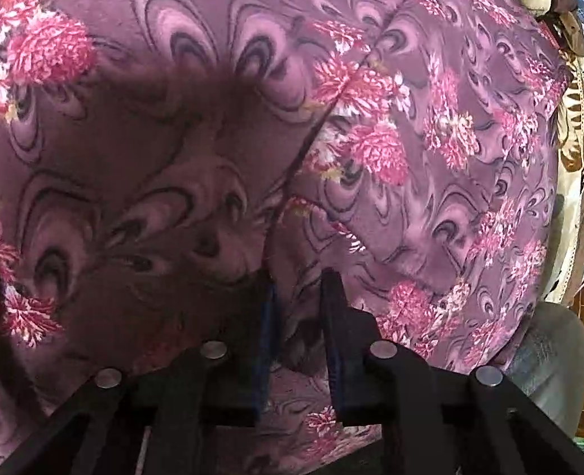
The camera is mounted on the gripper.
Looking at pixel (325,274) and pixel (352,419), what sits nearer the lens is pixel (352,419).
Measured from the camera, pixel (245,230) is 4.4 inches away.
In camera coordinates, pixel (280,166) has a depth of 4.5 inches.
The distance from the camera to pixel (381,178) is 5.3 inches.
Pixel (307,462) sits 6.0 inches from the camera.
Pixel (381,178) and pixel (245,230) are 2.3 inches apart.
